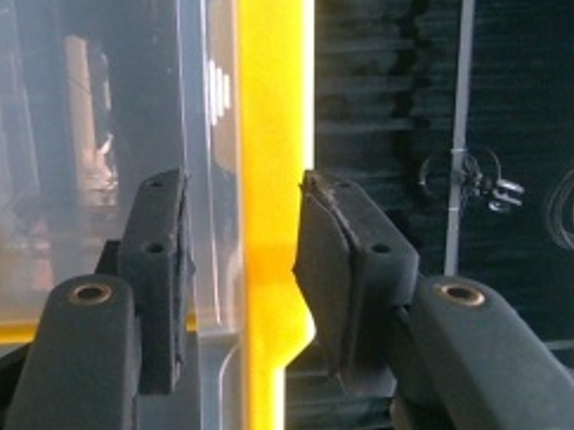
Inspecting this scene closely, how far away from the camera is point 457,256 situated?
2171 millimetres

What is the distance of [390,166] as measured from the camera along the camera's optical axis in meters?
2.055

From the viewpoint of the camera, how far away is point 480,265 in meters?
2.206

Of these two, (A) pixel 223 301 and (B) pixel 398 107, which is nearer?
(A) pixel 223 301

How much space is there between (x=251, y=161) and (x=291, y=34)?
3.2cm

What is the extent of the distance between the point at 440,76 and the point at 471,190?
17.67 inches

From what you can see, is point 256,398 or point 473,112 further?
point 473,112

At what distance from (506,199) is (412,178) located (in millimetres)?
331

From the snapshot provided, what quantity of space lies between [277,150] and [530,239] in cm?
231.3

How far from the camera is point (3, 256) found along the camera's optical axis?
11.7 centimetres

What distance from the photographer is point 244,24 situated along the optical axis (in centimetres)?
10.0

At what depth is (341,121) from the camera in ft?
6.470

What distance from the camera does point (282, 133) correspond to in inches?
4.49

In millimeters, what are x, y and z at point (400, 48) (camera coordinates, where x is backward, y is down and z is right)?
(-1979, -620, 412)

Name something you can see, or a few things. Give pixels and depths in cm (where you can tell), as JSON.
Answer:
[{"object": "clear drawer", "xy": [57, 95]}, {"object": "yellow frame rail", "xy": [275, 95], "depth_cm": 11.7}]

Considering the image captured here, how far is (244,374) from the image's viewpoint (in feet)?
0.418

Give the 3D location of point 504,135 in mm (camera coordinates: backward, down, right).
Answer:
(-2147, -310, 830)

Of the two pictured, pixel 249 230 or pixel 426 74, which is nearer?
pixel 249 230
